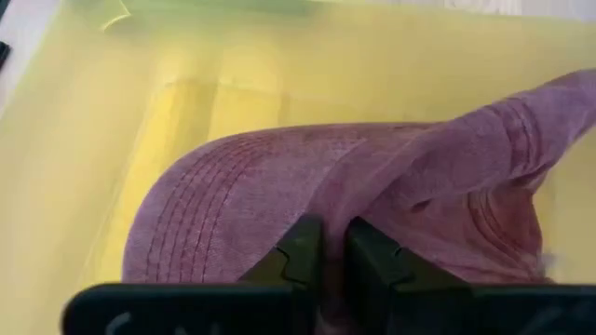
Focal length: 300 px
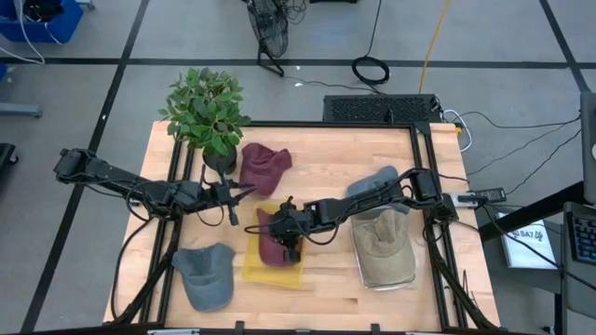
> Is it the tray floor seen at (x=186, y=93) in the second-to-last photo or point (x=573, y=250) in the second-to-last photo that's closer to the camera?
point (x=573, y=250) in the second-to-last photo
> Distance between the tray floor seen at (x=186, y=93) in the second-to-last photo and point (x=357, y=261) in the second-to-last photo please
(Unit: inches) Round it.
7 inches
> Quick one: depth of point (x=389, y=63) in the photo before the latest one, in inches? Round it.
8 inches
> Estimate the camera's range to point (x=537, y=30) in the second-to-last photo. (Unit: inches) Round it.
8 inches
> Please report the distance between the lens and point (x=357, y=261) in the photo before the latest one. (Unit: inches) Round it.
3 inches
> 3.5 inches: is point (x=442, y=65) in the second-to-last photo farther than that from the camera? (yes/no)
yes
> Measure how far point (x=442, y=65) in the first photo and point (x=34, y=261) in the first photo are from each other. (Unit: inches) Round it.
11 inches
